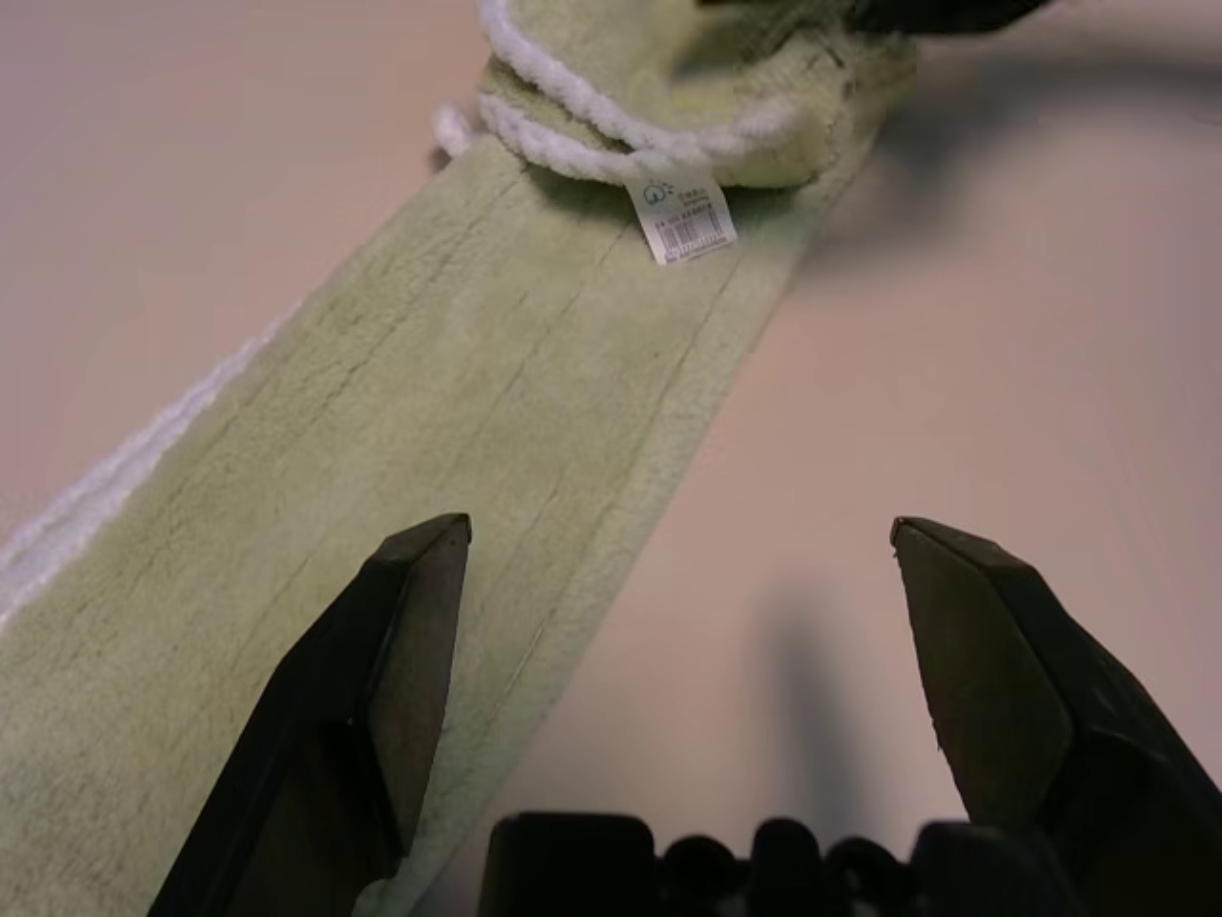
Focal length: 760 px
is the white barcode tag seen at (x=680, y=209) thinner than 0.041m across Yes
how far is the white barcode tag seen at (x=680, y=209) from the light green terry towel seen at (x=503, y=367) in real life 0.073m
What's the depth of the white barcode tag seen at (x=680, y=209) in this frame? 0.214m
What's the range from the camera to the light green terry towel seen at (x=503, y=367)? 0.186m
